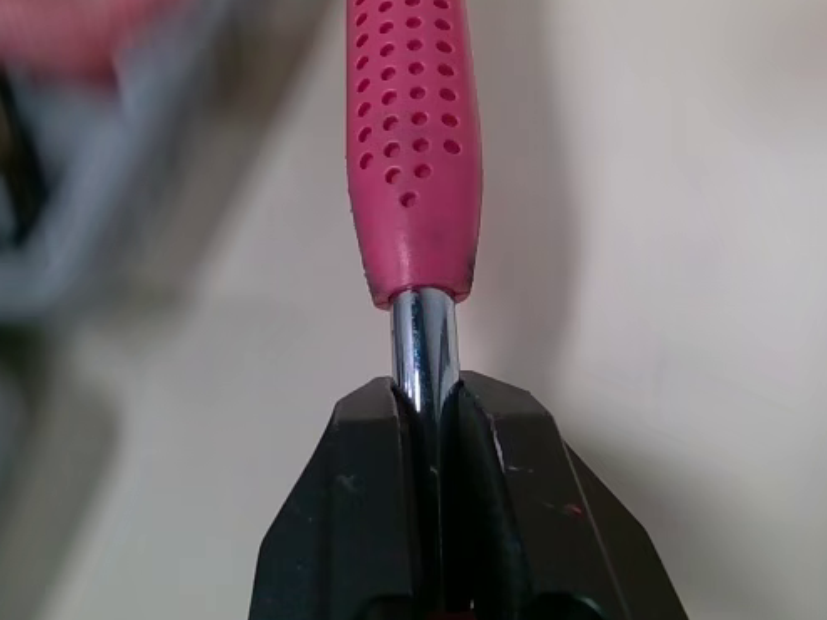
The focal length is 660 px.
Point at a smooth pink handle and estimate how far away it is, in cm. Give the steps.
Pixel: (412, 108)
Edge pixels: (347, 124), (477, 124)
Apparent size = 477 − 347 = 130 px
Real size ≈ 2.1 cm
Distance = focal length × real size / apparent size = 660 × 2.1 / 130 = 10.7 cm
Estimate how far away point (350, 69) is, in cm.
11.3
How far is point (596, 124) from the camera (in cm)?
13.6
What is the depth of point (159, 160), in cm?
13.4
